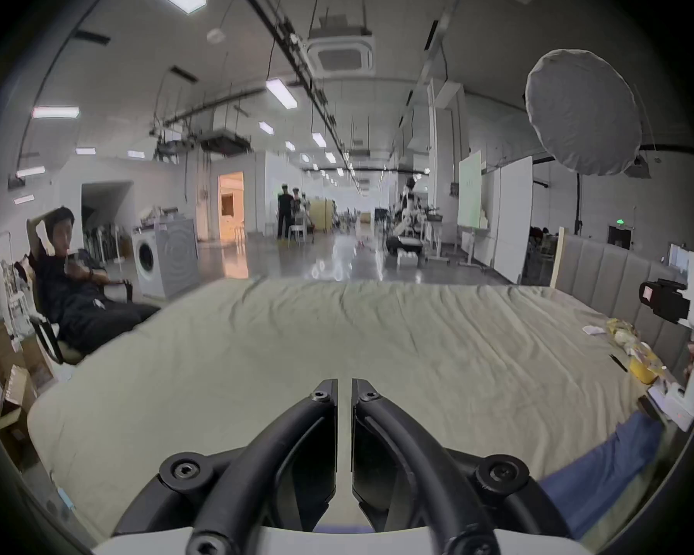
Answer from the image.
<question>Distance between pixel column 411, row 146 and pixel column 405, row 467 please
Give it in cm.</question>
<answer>It comes to 816.7 centimeters.</answer>
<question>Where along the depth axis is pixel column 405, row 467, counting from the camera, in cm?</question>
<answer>Approximately 4.9 centimeters.</answer>
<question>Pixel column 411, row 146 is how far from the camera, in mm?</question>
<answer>Its depth is about 6477 millimeters.</answer>
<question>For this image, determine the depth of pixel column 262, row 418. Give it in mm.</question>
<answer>About 289 millimeters from the camera.</answer>
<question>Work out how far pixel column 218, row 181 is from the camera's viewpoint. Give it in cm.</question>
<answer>The camera is 633.7 centimeters from pixel column 218, row 181.</answer>
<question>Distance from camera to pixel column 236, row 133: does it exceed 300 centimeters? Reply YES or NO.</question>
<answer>YES</answer>
